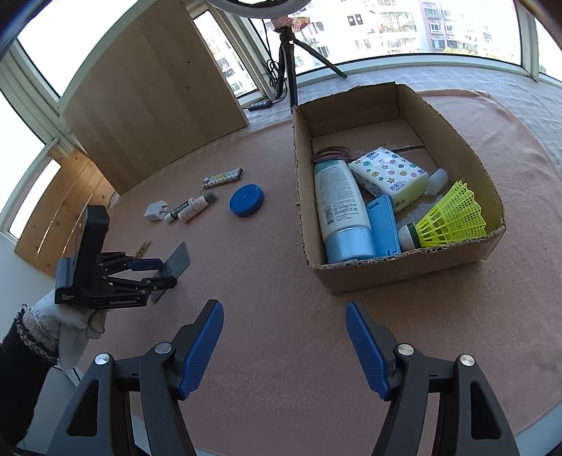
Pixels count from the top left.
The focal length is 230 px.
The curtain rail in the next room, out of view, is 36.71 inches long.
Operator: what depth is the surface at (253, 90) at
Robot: About 21.3 inches.
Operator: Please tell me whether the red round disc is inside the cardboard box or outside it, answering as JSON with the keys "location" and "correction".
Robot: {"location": "outside the box", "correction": "The round disc is blue, not red."}
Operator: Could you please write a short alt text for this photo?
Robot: A cardboard box of assorted items sits on a brownish tabletop, with a few small objects and a second gripper to the left.
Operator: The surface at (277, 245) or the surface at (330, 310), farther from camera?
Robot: The surface at (277, 245), it's more distant.
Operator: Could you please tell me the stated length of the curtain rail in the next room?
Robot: 36.71 inches
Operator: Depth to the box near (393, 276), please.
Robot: Around 6.3 inches.
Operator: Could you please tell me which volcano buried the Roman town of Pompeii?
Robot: Mount Vesuvius
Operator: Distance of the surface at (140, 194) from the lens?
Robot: 21.8 inches from the camera.
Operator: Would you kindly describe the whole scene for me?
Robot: A brownish surface near some windows holds an open cardboard box with several items in it, including a bottle and a yellow-green slotted object. A few small things lie to the left, where a gloved hand is next to a black gripper. Two pairs of black and blue gripper fingers reach in from the bottom of the view.
